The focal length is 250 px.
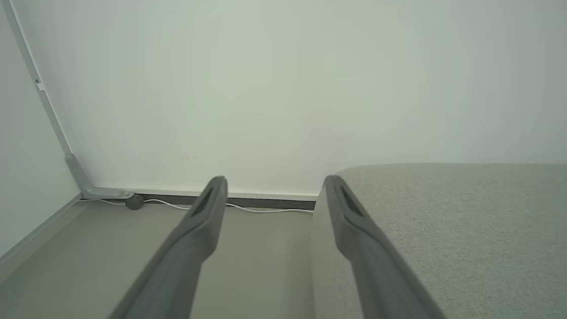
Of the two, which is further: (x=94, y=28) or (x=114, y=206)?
(x=114, y=206)

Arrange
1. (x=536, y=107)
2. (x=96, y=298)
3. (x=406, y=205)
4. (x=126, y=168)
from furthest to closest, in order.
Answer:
1. (x=126, y=168)
2. (x=536, y=107)
3. (x=96, y=298)
4. (x=406, y=205)

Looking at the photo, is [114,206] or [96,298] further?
[114,206]

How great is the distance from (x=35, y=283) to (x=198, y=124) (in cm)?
64.8

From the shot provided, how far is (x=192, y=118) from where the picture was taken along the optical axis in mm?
776

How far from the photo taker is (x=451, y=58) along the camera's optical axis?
25.29 inches

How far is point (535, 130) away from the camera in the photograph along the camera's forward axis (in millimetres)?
707

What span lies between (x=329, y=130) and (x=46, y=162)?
922mm

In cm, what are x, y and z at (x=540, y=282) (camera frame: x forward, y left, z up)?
(26.3, -27.1, -12.9)

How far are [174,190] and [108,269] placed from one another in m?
0.33

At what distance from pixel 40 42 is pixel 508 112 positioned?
135.0 cm

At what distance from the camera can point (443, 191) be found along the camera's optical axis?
0.41 m

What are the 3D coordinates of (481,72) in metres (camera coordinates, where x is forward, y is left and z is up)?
(0.650, -0.500, 0.221)

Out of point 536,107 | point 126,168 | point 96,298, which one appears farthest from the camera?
point 126,168

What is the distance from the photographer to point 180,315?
66 mm

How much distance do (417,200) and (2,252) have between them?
1.05 m

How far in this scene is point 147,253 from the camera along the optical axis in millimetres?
731

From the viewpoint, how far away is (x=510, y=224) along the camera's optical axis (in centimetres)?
33.7

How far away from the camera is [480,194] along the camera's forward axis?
398 millimetres

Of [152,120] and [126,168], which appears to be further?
[126,168]

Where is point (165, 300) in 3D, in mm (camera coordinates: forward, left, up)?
(60, 29, -35)

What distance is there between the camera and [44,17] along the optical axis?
648 millimetres

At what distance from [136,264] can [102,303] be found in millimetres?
126
